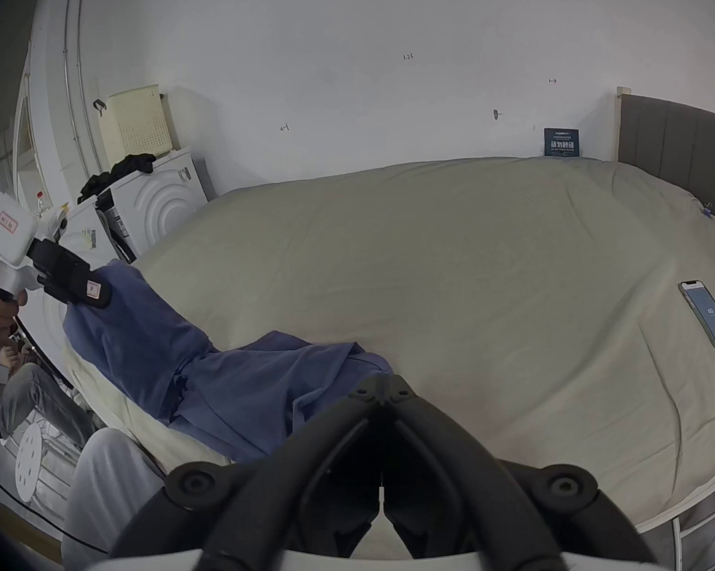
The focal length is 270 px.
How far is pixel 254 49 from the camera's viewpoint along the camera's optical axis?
886 millimetres

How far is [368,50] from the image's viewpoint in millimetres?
812

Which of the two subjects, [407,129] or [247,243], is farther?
[407,129]

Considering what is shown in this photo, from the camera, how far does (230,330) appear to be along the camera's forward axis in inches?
16.19

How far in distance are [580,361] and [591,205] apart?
1.506 ft

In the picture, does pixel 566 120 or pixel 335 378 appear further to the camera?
pixel 566 120

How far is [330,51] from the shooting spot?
84.4 centimetres

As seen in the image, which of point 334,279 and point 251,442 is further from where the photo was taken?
point 334,279

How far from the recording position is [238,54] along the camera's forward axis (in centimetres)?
90.8

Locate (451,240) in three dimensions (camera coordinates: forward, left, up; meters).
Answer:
(0.469, -0.174, 0.083)

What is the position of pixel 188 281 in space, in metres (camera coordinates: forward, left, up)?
(0.588, 0.422, 0.000)

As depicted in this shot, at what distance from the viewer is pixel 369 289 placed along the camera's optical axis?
0.41 m

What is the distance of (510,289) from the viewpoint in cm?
34.1

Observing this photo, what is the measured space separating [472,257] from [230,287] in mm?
468

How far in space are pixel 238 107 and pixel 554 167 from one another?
148.3cm

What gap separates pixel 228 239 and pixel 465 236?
25.67 inches

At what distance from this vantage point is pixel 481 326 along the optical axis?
0.31 metres

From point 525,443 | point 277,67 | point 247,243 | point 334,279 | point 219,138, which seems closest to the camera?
point 525,443

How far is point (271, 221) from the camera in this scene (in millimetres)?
760

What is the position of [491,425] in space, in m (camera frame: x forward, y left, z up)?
(0.215, -0.125, -0.140)

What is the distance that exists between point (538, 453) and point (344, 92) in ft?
4.21

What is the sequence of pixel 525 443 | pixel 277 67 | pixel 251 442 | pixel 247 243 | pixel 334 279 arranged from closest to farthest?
pixel 525 443 → pixel 251 442 → pixel 334 279 → pixel 247 243 → pixel 277 67

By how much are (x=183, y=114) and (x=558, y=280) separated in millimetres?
1921
